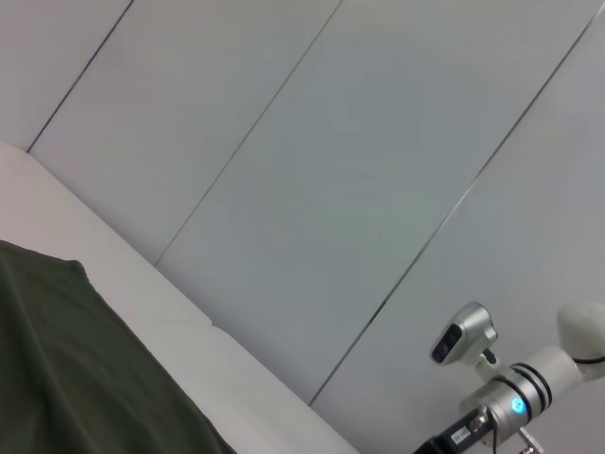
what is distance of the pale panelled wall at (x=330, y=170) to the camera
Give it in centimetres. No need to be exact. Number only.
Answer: 98
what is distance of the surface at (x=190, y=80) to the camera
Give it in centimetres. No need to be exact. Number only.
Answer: 109
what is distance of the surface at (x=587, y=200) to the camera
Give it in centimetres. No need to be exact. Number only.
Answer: 84
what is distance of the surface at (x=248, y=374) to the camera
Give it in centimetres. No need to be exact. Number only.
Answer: 84
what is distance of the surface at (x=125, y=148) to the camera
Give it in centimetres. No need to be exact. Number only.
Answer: 111
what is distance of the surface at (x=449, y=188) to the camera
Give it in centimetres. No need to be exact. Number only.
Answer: 91
